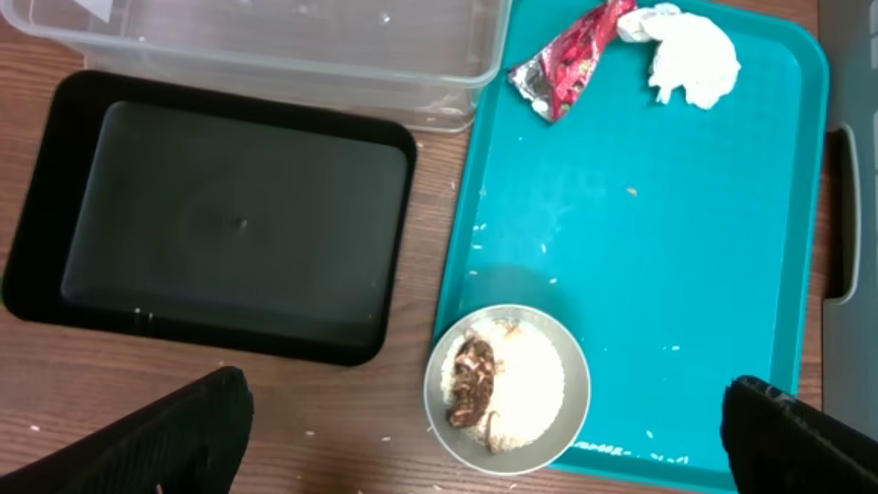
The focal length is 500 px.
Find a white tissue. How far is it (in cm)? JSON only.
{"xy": [695, 61], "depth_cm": 40.7}
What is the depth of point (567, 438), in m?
0.36
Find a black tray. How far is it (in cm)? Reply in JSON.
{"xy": [211, 226], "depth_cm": 39.2}
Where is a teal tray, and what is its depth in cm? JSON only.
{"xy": [665, 267], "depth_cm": 42.0}
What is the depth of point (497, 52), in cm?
32.4
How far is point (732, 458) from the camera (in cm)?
9.3
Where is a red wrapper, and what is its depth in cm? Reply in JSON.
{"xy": [551, 80], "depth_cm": 41.0}
